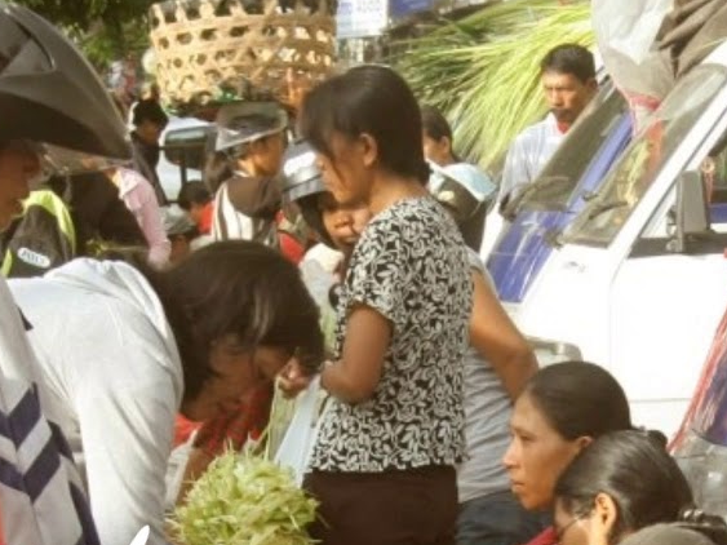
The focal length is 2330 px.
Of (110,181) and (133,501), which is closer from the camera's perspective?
(133,501)

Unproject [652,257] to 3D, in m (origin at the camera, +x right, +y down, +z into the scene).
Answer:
(0.96, -0.05, 7.72)

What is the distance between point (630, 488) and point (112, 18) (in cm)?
1262

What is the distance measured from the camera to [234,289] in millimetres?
4104

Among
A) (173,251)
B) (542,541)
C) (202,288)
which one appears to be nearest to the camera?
(202,288)

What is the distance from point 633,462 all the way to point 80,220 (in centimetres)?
504

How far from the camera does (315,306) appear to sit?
14.2ft

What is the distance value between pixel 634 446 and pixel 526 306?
3490mm

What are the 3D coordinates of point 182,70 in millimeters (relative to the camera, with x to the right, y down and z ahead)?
(-637, -712, 8176)

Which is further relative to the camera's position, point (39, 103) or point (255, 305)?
point (255, 305)

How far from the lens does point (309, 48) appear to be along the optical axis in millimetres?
8144

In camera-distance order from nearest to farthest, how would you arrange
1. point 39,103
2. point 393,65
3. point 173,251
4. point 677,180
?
point 39,103 → point 677,180 → point 173,251 → point 393,65

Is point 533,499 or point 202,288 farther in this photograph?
point 533,499

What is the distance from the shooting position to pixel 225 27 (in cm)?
798

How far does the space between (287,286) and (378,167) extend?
4.77 feet

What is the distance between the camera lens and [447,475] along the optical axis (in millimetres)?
5585

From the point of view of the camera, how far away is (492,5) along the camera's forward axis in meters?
16.0

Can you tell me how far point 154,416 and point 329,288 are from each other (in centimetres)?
253

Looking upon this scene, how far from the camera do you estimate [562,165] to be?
9.85 m

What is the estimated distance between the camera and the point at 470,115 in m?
13.5

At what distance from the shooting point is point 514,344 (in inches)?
238

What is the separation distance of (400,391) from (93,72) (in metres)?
1.99

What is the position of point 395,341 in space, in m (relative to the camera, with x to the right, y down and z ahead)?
(0.08, 0.16, 5.47)
